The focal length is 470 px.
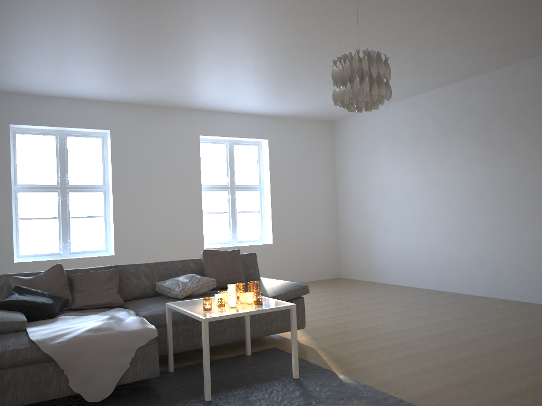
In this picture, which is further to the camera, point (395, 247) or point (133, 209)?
point (395, 247)

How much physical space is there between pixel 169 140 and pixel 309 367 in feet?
14.5

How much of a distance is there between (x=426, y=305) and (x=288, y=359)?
8.38 ft

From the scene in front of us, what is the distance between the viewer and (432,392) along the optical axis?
2834mm

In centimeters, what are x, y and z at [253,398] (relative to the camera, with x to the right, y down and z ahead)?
(-10, 114, 285)

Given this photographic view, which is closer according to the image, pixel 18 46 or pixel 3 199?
pixel 18 46

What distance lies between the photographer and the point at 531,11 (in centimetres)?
405

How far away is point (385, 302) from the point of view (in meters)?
5.79

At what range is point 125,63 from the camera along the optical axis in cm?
493

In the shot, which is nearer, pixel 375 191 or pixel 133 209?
pixel 133 209

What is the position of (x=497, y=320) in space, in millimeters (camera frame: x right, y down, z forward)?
(2235, 1082, 4625)

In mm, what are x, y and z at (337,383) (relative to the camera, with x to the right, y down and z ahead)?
(433, 1121, 3035)

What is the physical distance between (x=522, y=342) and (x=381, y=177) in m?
3.94

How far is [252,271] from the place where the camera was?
15.8 ft

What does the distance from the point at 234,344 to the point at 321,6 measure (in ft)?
9.64

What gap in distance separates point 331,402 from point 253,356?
1.11 meters

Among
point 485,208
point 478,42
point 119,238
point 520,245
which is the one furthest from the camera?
point 119,238

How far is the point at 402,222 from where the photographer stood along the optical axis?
7.07m

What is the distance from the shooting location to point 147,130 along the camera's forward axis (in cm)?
668

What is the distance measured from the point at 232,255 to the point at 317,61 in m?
2.30

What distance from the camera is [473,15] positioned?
160 inches

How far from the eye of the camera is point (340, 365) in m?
3.43

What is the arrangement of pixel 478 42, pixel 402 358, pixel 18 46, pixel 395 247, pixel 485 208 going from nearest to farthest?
pixel 402 358, pixel 18 46, pixel 478 42, pixel 485 208, pixel 395 247
